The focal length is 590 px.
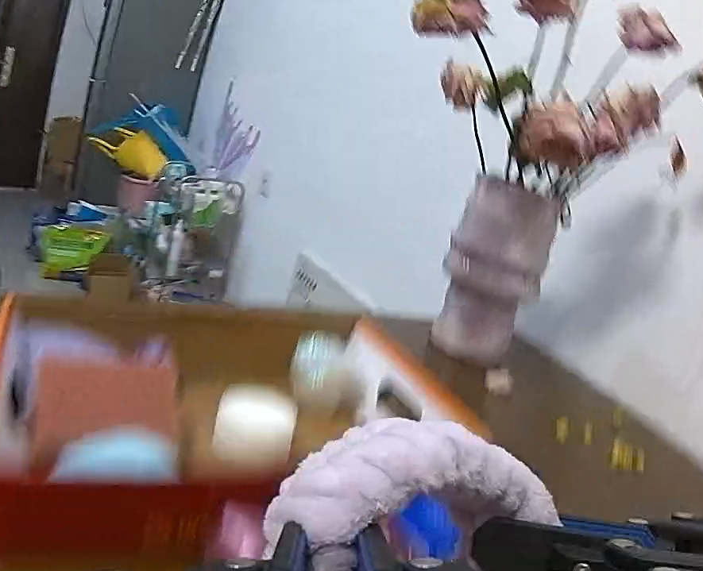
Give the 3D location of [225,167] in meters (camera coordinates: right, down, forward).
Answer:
(-0.508, -0.491, 2.372)

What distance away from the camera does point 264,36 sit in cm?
220.6

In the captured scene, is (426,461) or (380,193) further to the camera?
(380,193)

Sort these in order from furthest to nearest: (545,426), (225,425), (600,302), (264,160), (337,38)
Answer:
(264,160) > (337,38) > (600,302) > (545,426) > (225,425)

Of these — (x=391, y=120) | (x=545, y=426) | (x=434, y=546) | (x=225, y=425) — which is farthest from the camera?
(x=391, y=120)

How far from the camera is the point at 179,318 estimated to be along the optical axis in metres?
0.49

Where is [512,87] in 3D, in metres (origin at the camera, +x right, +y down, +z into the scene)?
(0.170, -0.216, 0.598)

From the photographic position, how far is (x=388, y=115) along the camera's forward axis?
141.8cm

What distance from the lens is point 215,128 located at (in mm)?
2575

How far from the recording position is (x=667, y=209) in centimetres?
75.6

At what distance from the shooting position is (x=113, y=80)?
2.69m

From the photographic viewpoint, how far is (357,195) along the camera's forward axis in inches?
59.11

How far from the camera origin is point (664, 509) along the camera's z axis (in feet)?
1.67

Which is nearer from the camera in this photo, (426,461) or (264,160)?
(426,461)

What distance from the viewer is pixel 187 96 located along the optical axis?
113.84 inches

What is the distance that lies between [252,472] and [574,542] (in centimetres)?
17.8

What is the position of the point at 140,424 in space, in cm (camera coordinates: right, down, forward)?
(-13.8, 8.8, 36.3)

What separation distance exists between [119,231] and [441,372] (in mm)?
2306

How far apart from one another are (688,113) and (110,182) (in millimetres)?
2719

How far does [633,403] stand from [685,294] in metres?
0.17

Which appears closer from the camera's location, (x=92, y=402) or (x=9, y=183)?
(x=92, y=402)

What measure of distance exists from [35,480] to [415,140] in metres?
1.18

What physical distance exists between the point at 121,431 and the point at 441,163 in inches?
39.60
